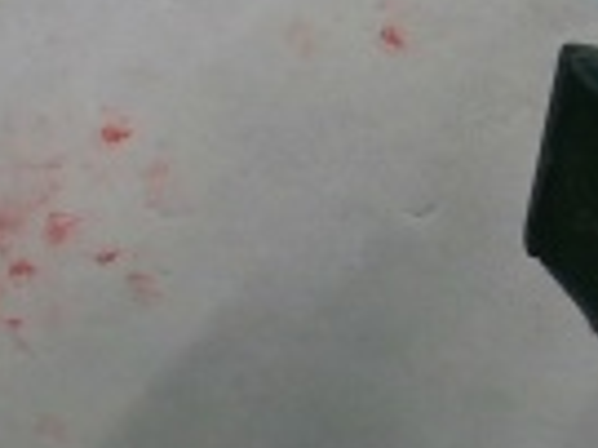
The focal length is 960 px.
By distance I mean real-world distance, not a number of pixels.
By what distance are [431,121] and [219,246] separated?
0.03m

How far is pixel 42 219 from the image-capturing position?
0.380 feet

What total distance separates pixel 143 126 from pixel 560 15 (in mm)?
53

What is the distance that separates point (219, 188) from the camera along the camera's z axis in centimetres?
11.7

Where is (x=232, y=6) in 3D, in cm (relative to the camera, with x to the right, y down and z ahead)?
(-0.9, -2.9, 12.8)

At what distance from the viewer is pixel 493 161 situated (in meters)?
0.12

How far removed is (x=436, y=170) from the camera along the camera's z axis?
0.12 m

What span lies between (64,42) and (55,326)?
4.1 cm

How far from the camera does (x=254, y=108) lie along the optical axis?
0.398ft

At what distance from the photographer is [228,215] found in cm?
11.6

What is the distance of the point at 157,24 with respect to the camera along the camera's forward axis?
127 mm

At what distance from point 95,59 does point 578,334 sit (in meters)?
0.07

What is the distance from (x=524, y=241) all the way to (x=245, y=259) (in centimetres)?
3.0

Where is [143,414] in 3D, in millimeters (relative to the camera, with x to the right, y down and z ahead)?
(-17, 21, 106)

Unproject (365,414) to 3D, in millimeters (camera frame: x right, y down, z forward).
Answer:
(6, 20, 106)

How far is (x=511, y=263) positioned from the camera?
11.2cm

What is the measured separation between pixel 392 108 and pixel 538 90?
0.02m

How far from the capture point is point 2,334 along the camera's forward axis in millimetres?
110
